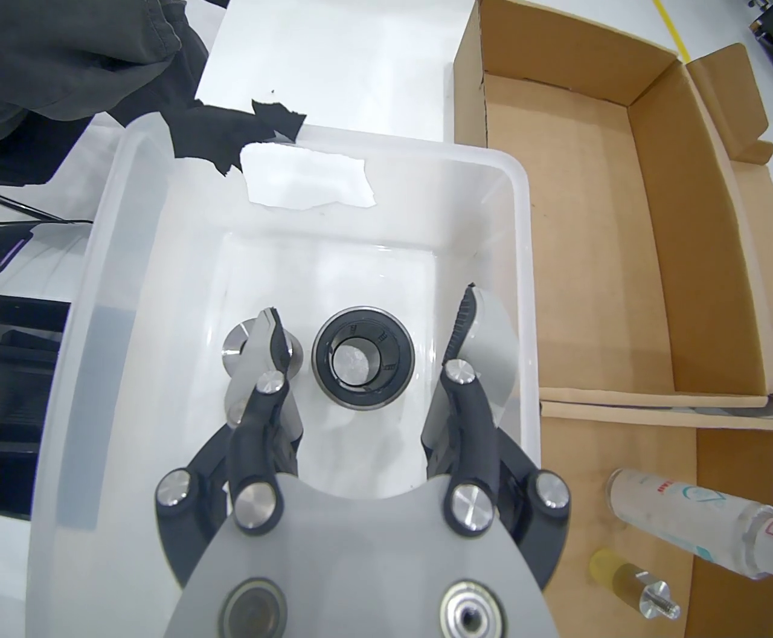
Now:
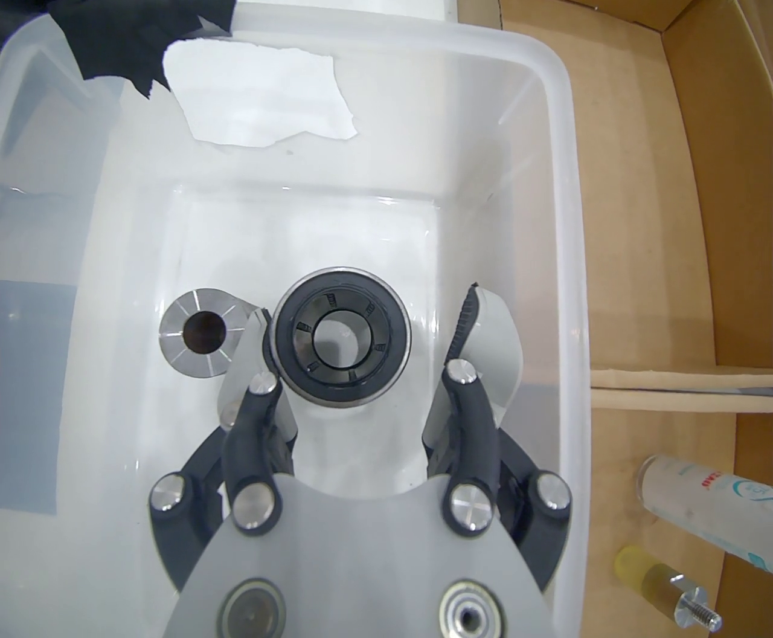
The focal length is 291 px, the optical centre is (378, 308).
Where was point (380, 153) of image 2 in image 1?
[392, 217]
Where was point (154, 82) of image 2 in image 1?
[232, 166]
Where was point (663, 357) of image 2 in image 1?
[626, 382]
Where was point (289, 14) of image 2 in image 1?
[337, 133]
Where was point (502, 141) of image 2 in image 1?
[484, 215]
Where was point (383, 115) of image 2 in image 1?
[397, 193]
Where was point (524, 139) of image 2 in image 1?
[498, 218]
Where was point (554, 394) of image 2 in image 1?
[516, 400]
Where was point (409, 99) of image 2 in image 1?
[416, 185]
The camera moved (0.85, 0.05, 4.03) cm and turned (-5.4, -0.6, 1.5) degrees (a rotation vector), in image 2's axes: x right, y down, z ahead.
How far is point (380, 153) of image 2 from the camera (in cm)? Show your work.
In image 1: (392, 217)
Lens distortion: small
Corrected for the turn = (392, 217) rotated by (5.4, 0.6, -1.5) degrees = (393, 185)
Disparity in y = 185 − 153 = 32 px
Pixels from centre = 185 − 308 = -123 px
Depth = (focal length × move down − pixels from centre × move ahead) ÷ disparity = (291 × 0.05 − (-123) × 4.03) ÷ 32 = (14.55 − (-495.69)) ÷ 32 = 510.24 ÷ 32 = 15.9 cm
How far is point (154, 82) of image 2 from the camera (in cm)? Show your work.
In image 1: (232, 166)
Lens distortion: too large to triangulate
Estimated depth ≈ 10.6 cm
